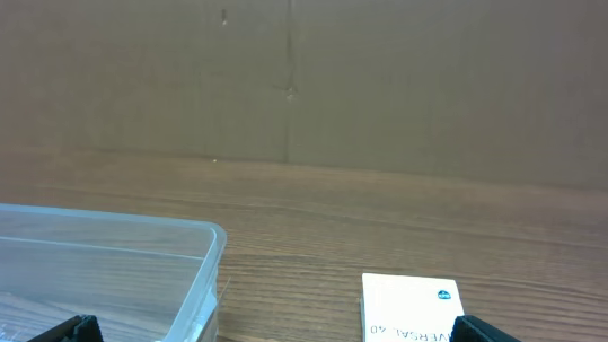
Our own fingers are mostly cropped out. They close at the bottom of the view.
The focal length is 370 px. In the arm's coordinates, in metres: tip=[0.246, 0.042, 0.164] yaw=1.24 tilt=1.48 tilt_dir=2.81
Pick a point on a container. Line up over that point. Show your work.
Container: at (20, 266)
Where the gripper would land: below the image
Offset right in the image ~ -0.246 m
Offset up in the image ~ 0.212 m
Image right, in the arm's axes = (cos(yaw), sin(yaw)) = (cos(1.24), sin(1.24)) = (0.325, 0.946)
Image up, in the arm's axes = (-sin(yaw), cos(yaw)) = (-0.946, 0.325)
Move = offset right * image right + offset up * image up = -0.246 * (0.325, 0.946) + 0.212 * (-0.946, 0.325) = (-0.281, -0.164) m
Goal = tip + move = (0.246, 0.042) + (-0.281, -0.164) = (-0.035, -0.122) m
Length of the move = sqrt((-0.281)**2 + (-0.164)**2) = 0.325 m
Lined up before moving (within 0.02 m)? 0.325 >= 0.02, so no
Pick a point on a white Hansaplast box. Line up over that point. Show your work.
White Hansaplast box: at (412, 308)
Where the gripper would land: below the image
Offset right in the image ~ 0.113 m
Offset up in the image ~ 0.147 m
Image right, in the arm's axes = (cos(yaw), sin(yaw)) = (cos(1.24), sin(1.24)) = (0.325, 0.946)
Image up, in the arm's axes = (-sin(yaw), cos(yaw)) = (-0.946, 0.325)
Move = offset right * image right + offset up * image up = 0.113 * (0.325, 0.946) + 0.147 * (-0.946, 0.325) = (-0.102, 0.155) m
Goal = tip + move = (0.246, 0.042) + (-0.102, 0.155) = (0.144, 0.197) m
Length of the move = sqrt((-0.102)**2 + 0.155**2) = 0.186 m
Lined up before moving (within 0.02 m)? 0.186 >= 0.02, so no
